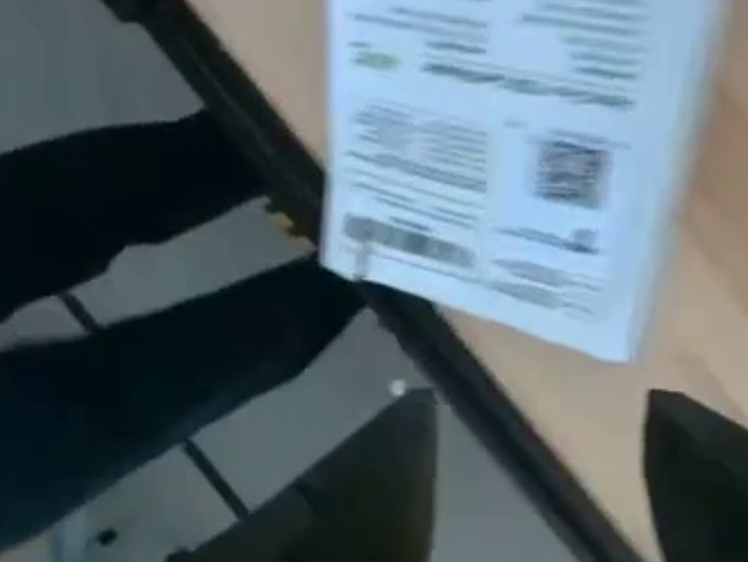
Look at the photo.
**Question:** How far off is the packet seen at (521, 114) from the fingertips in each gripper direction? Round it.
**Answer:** Travel 0 cm left, 4 cm up and 6 cm forward.

